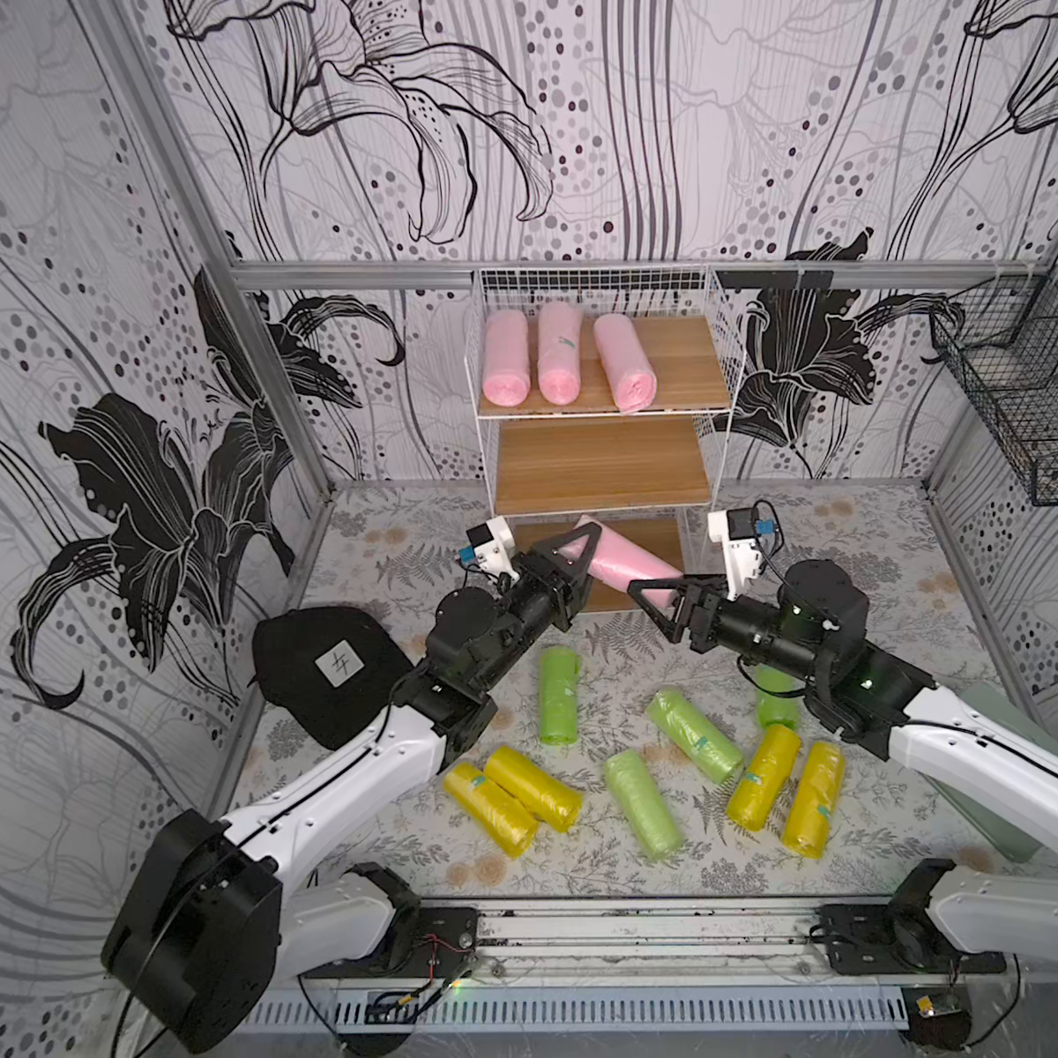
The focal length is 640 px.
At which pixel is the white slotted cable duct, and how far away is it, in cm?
(319, 1013), 71.0 cm
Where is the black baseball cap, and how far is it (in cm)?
(311, 661), 91.5 cm
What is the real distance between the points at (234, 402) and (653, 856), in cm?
88.2
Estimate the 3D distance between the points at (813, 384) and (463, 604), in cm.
79.6
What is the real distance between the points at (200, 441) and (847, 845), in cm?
102.5
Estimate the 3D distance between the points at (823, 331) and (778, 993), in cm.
92.1
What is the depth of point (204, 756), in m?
0.923
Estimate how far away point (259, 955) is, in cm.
43.4
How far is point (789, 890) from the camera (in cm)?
79.2
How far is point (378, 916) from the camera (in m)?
0.623
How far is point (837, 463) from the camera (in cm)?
124.4
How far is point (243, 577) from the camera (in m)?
1.020
